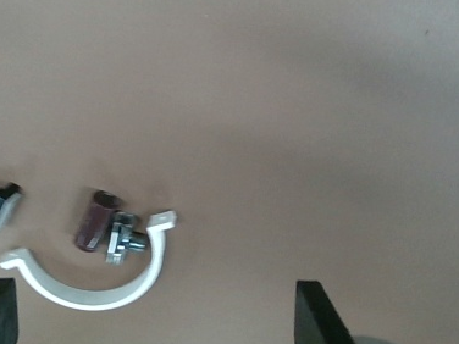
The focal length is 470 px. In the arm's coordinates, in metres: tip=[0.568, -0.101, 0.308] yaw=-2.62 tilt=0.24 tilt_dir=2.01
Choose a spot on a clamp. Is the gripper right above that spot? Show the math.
Clamp: at (97, 299)
Going straight down, the gripper lands at: (180, 89)
Gap right in the image: about -0.101 m
Gap up in the image: about -0.244 m
Image right, in the arm's axes = (cos(yaw), sin(yaw)) = (cos(-2.62), sin(-2.62)) = (-0.867, -0.498)
Image up, in the arm's axes = (-sin(yaw), cos(yaw)) = (0.498, -0.867)
Move = gap right * image right + gap up * image up = -0.101 * (-0.867, -0.498) + (-0.244) * (0.498, -0.867) = (-0.034, 0.262) m
Goal = tip + move = (0.568, -0.101) + (-0.034, 0.262) = (0.534, 0.161) m
Length of the move = sqrt((-0.034)^2 + 0.262^2) = 0.264 m
Lined up (within 0.02 m)? 0.264 >= 0.02, so no
